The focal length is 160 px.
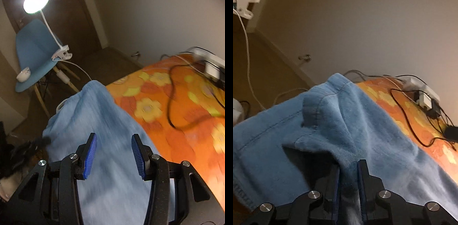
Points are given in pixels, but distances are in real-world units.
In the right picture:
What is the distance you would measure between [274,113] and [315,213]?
0.432 ft

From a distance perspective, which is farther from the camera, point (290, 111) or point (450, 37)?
point (450, 37)

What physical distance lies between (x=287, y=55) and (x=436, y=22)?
33.07 inches

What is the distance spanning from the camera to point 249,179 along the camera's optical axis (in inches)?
4.39

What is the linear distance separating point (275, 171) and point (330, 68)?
0.703 meters

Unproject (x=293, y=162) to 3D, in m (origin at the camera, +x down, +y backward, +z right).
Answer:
(0.045, -0.133, -0.048)

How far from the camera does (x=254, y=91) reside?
64.6cm

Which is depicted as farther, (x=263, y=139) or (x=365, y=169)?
(x=263, y=139)

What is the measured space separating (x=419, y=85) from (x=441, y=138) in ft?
0.704

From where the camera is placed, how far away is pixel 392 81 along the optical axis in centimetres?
53.8

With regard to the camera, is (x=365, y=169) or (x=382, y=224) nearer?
(x=382, y=224)

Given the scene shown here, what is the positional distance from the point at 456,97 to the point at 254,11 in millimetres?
1438

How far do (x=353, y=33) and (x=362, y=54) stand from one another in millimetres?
111

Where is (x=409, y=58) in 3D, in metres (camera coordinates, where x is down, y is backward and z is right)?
(-0.221, -0.564, 0.253)

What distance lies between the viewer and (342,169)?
111mm

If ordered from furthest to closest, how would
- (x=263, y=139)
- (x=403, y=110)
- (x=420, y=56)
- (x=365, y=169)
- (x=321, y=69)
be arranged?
(x=321, y=69)
(x=420, y=56)
(x=403, y=110)
(x=263, y=139)
(x=365, y=169)

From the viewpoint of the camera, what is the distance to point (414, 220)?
0.197 feet

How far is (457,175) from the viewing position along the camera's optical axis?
0.912 ft

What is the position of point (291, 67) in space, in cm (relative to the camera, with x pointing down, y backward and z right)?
(-28.2, -90.0, -32.9)

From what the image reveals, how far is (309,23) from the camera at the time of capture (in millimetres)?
754

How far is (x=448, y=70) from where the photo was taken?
1.626 feet

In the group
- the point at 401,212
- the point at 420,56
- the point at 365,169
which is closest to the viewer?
the point at 401,212

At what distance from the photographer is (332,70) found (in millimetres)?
766
